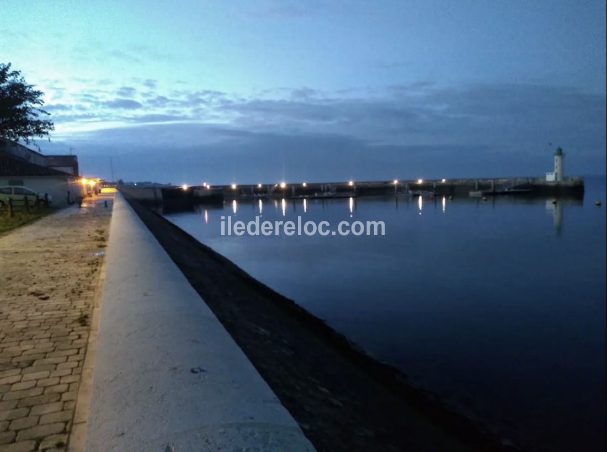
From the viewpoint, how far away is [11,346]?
487 centimetres

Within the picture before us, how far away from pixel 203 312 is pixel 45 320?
9.52ft

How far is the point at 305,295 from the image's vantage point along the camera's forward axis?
16.2m

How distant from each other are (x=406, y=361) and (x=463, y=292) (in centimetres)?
771

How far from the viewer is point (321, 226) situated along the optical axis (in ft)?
139

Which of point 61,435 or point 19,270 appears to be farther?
point 19,270

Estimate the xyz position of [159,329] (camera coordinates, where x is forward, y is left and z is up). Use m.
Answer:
(3.58, 1.18, -0.85)

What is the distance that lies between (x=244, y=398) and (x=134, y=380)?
2.55 feet

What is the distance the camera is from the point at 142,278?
537 cm

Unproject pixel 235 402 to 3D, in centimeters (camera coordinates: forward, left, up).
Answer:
(248, 39, -100)

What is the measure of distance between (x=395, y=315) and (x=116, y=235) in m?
8.24

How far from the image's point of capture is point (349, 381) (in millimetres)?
6949

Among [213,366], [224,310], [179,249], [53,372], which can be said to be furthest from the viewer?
[179,249]

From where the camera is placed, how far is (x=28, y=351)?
4.72 meters

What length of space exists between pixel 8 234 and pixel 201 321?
14.1m

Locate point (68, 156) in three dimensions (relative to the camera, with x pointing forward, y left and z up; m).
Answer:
(67.44, 36.24, 10.73)

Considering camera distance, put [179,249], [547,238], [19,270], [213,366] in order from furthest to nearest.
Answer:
[547,238] > [179,249] > [19,270] > [213,366]

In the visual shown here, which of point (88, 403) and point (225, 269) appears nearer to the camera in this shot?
point (88, 403)

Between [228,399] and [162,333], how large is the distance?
1.23 metres

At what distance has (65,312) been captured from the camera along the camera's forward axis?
6.17 meters

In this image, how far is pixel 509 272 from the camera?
830 inches

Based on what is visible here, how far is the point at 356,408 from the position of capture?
537cm

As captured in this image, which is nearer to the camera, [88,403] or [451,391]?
[88,403]
